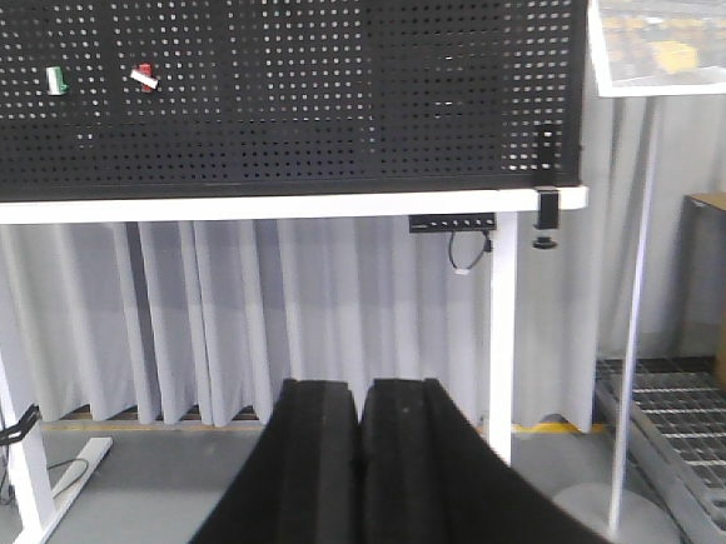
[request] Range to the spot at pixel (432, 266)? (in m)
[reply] Approximately 1.70 m
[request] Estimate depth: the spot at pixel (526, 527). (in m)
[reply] Approximately 0.07 m
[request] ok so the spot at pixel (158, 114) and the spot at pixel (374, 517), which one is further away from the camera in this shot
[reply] The spot at pixel (158, 114)
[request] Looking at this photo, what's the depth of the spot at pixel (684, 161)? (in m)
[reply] Approximately 1.71 m
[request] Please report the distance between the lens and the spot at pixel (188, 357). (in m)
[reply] Approximately 1.82 m
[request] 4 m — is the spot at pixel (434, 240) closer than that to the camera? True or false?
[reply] True
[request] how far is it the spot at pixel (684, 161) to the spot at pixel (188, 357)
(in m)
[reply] Approximately 1.50 m
